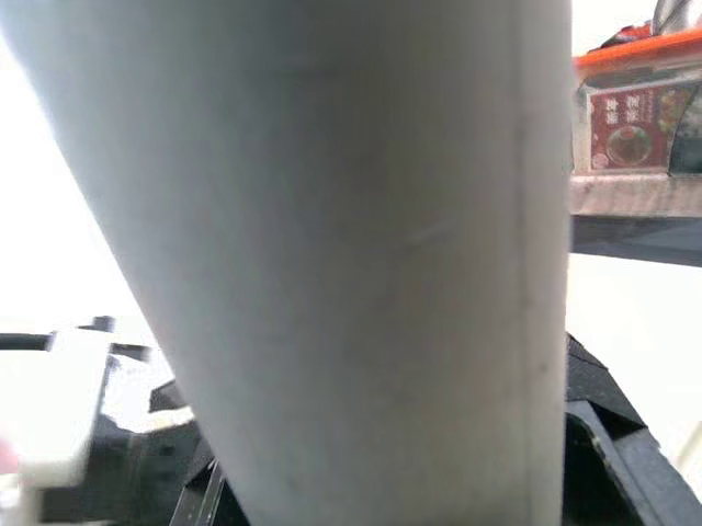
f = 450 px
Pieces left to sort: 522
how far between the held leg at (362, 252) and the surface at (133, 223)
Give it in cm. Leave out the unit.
2.5
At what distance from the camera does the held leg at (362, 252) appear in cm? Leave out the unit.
4.5
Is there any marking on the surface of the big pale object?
Yes, a faint darker line runs lengthwise near its right side.
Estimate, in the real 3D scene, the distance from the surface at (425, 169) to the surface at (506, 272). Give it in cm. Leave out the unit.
1.6
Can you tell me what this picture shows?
A large, smooth grey-white tapered object fills the middle of a close-up view, with dark gripper parts below and a shelf holding an orange-topped container at the upper right.
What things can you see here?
A pale tapered object, black gripper parts, an orange-topped container, a shelf
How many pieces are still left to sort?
There are 522 pieces left to sort.
